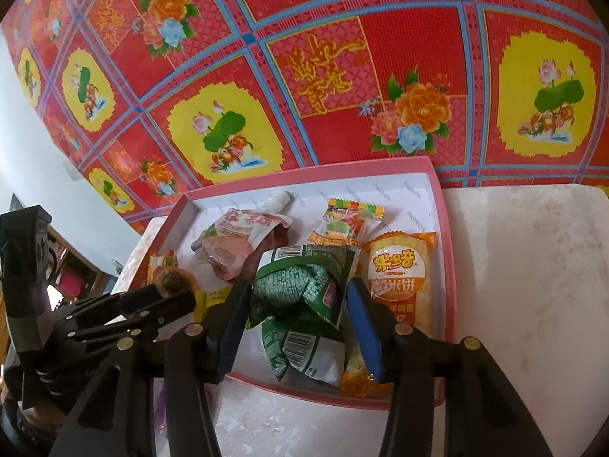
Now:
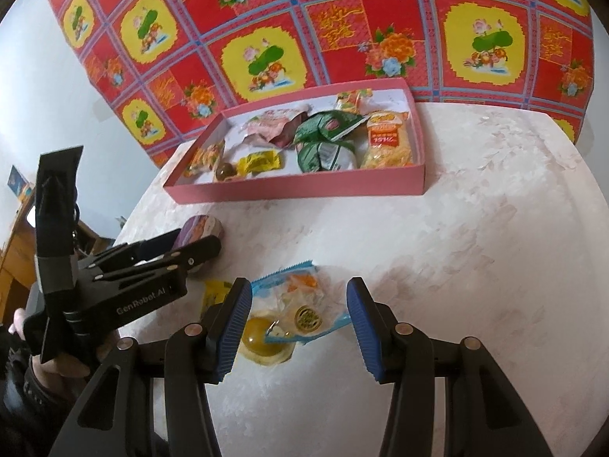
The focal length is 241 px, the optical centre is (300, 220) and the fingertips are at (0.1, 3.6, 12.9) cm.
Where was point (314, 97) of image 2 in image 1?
[297, 183]
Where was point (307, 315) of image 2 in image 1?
out of view
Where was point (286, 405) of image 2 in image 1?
out of view
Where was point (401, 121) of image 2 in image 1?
[424, 263]
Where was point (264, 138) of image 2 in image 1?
[221, 273]
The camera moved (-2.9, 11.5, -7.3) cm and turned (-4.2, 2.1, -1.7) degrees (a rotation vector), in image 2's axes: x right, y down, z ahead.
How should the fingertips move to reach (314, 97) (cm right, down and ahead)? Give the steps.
In image 1: (297, 183)
Lens distortion: too large to triangulate
Depth ≈ 29.6 cm
Right of the camera ≈ 1.9 cm
Down from the camera ≈ -16.7 cm
From the fingertips = (right, down, depth) - fingertips = (1.9, -16.7, 29.6) - (0.1, 3.6, 12.9) = (1.8, -20.3, 16.7) cm
Between the fingers? no
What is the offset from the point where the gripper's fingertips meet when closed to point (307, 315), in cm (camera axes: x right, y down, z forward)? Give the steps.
In image 1: out of view, so can't triangulate
Depth ≈ 12.3 cm
Right of the camera ≈ 0.4 cm
Down from the camera ≈ 5.1 cm
From the fingertips = (right, down, depth) - fingertips = (0.4, 5.1, 12.3) - (0.1, 3.6, 12.9) = (0.3, 1.5, -0.6) cm
Between the fingers? maybe
